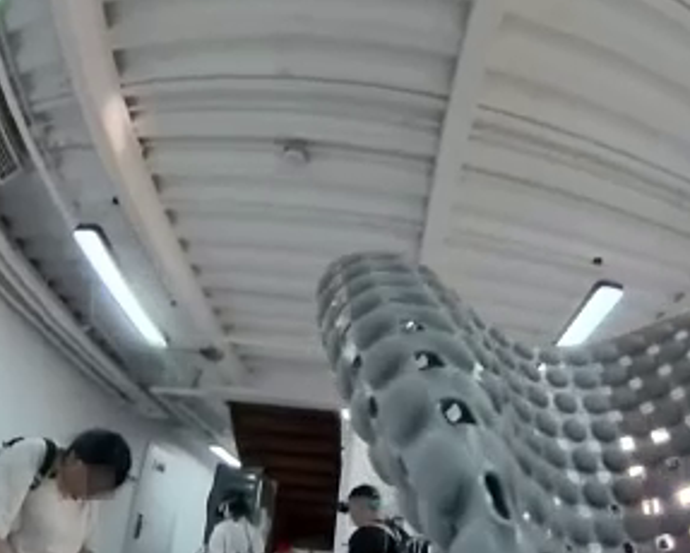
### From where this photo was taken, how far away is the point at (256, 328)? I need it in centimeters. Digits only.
313.0

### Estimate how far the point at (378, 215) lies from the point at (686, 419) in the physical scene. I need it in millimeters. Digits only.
1997

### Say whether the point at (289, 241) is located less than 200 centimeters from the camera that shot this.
No

